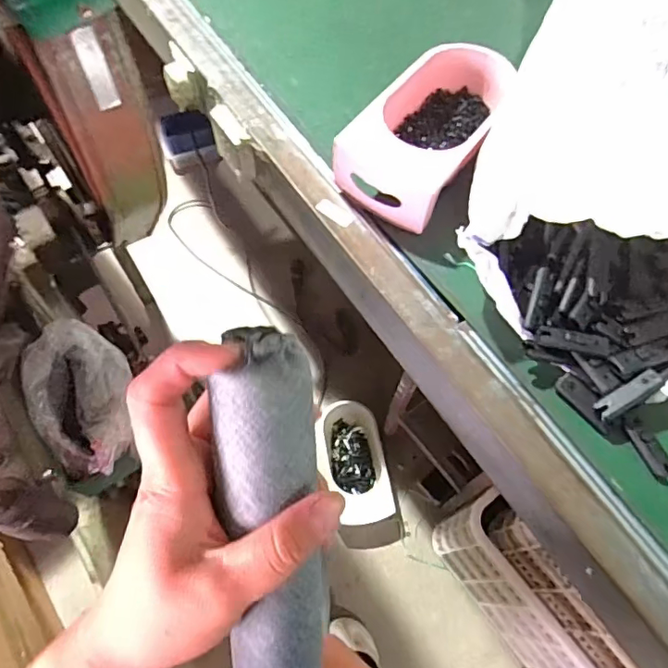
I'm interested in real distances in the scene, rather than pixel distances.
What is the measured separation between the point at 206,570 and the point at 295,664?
73mm

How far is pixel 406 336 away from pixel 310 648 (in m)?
0.466

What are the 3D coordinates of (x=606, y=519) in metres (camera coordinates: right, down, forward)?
(0.289, 0.197, 0.564)

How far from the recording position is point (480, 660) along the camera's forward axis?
4.194ft

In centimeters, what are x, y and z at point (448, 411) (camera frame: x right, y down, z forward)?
(14.4, 9.8, 67.2)

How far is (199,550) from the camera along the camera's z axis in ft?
0.691

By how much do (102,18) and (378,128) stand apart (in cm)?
34.0

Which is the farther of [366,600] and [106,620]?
[366,600]

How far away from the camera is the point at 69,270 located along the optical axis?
96.6cm

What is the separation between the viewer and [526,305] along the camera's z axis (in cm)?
63.2

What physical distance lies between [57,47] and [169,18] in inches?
18.58

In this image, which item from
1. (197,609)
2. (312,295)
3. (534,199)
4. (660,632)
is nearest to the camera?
(197,609)

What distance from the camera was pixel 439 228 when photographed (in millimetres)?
724

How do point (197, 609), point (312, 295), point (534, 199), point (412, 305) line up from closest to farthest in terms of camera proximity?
point (197, 609) → point (534, 199) → point (412, 305) → point (312, 295)

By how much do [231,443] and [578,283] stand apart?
541 mm

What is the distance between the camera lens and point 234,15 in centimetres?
90.6

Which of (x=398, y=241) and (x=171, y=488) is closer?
(x=171, y=488)

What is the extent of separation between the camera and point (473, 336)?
2.176ft

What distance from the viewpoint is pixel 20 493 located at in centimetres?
45.5

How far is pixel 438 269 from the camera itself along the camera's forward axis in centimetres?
71.8

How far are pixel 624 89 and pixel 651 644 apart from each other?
564mm

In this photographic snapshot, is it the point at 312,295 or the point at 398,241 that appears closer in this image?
the point at 398,241

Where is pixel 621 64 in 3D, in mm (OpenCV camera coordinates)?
(300, -281, 555)
